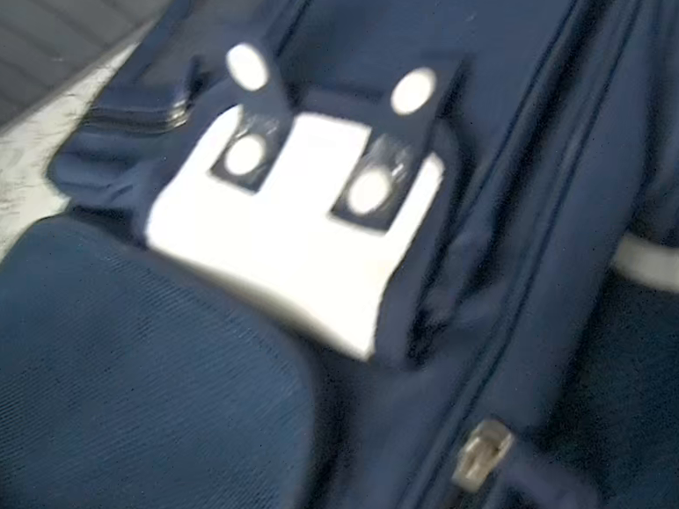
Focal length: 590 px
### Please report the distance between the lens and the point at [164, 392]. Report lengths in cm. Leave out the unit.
18.9

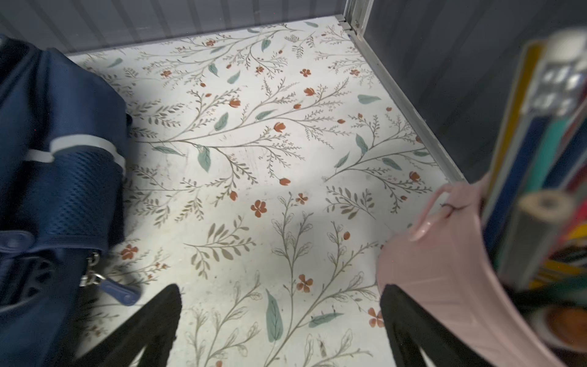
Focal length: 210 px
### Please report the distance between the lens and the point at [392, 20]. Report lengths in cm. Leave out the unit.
34.7

